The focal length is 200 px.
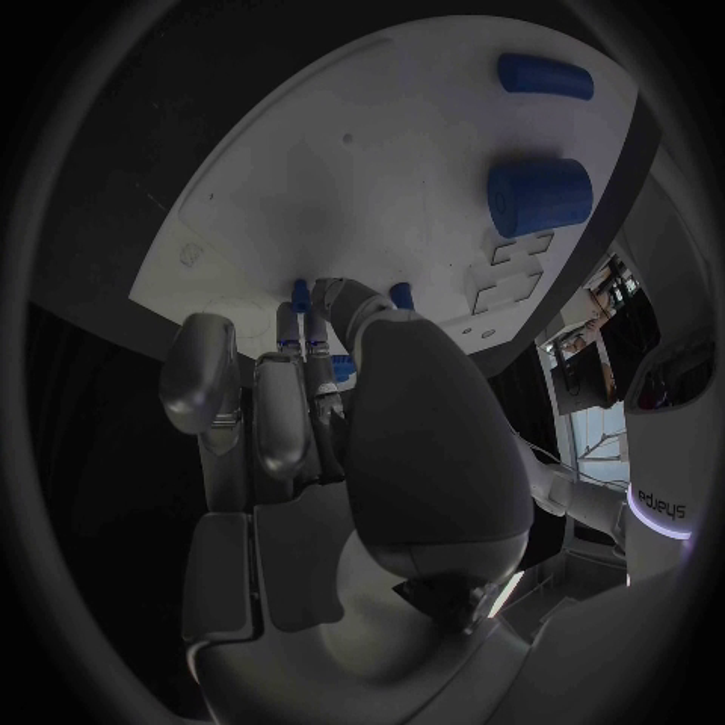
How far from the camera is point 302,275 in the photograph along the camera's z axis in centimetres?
11.8

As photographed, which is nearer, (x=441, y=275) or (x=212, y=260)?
(x=212, y=260)

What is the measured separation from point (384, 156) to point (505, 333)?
32.2 centimetres

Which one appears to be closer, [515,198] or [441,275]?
[515,198]

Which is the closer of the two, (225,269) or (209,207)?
(209,207)

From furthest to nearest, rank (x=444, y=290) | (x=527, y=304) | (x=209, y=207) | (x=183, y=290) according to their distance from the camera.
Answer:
(x=527, y=304) > (x=444, y=290) > (x=183, y=290) > (x=209, y=207)

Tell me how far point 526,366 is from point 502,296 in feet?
4.57

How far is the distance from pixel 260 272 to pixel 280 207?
40 mm

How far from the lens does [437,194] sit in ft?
0.31

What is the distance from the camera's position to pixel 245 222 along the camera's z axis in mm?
78

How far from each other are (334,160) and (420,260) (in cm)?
7.7

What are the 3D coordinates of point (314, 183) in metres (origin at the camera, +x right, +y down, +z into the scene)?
(-0.018, -0.060, 0.072)

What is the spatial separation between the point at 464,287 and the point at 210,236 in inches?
7.88

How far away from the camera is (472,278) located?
0.496ft

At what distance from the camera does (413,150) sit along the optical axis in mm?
65

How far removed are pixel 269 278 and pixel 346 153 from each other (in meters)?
0.07

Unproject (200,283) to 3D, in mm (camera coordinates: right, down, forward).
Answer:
(-113, -45, 117)

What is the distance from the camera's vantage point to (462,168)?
0.08 meters

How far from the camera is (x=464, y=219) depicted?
0.11m

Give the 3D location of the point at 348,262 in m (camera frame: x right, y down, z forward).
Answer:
(-0.005, -0.047, 0.115)

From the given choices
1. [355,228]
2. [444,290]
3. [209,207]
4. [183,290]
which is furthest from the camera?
[444,290]

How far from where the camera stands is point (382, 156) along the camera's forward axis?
6.7cm

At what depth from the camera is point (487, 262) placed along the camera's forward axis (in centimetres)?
13.6
